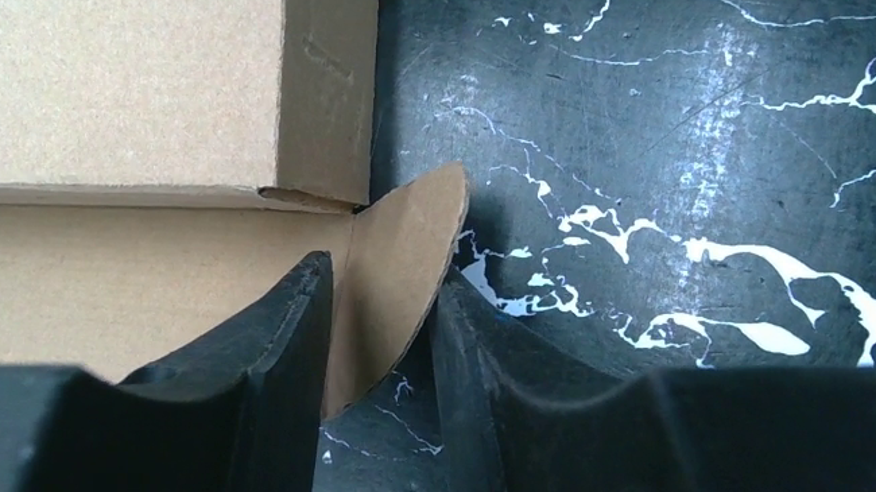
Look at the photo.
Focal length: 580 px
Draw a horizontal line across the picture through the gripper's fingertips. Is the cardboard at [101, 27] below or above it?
Above.
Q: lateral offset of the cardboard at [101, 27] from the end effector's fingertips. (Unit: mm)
Left by 57 millimetres.
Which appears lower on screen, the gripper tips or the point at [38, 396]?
The point at [38, 396].
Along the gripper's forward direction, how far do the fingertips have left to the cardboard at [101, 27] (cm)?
~2.3 centimetres.
